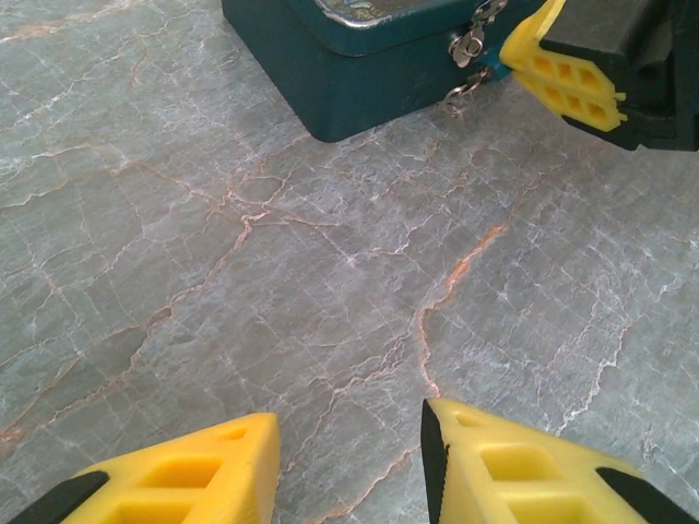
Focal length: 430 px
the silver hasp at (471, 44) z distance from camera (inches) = 9
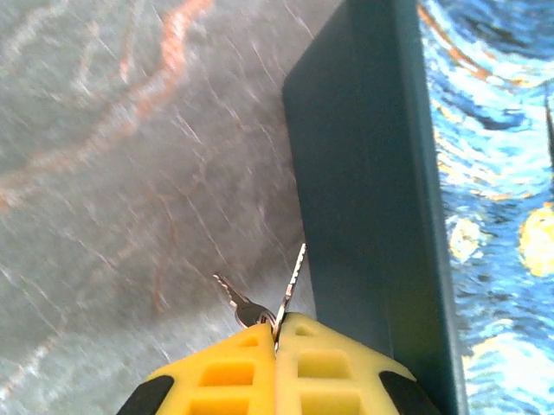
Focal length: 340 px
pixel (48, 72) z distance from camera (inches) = 4
